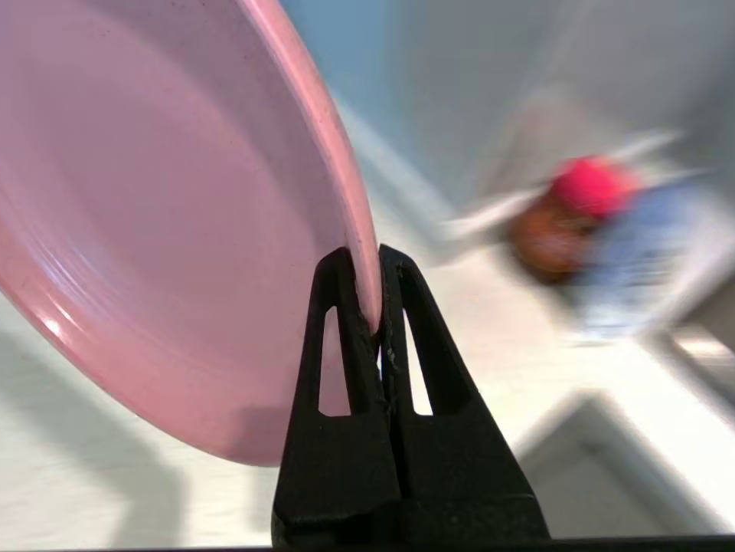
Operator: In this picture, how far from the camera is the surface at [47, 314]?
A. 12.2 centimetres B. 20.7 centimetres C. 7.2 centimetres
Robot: B
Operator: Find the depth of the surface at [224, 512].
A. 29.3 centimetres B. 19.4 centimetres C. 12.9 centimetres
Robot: A
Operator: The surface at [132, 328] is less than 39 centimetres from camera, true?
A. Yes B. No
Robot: A
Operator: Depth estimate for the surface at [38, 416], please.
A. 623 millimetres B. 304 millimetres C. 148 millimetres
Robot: B
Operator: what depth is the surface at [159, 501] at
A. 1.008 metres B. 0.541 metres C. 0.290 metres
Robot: C
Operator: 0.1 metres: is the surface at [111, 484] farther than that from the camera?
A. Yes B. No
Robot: A
